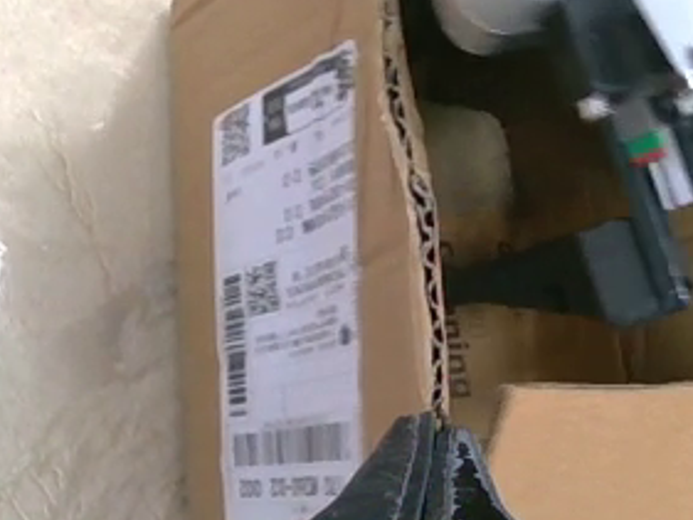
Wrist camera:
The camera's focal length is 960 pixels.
Operator: Depth ordering question: point column 168, row 215 in front of point column 233, row 190 relative to the camera? (Y/N)
Robot: N
Operator: does point column 519, row 407 sit further than 40 centimeters away from the lens
(Y/N)
Robot: N
Operator: If you measured from the camera, how much farther would point column 642, row 284 be than point column 418, row 380?
Robot: 3.5 centimeters
Operator: What distance separates point column 400, row 250 from the camera?
Robot: 17.1 centimeters
Operator: Measure how far point column 400, row 250 and point column 642, row 284 are from each other.
Robot: 5.8 centimeters
Operator: Guess how far point column 602, row 102 is from the lens.
Robot: 17.8 centimeters
Operator: Give me the direct distance from point column 602, row 102 to point column 233, row 190.
Robot: 10.0 centimeters
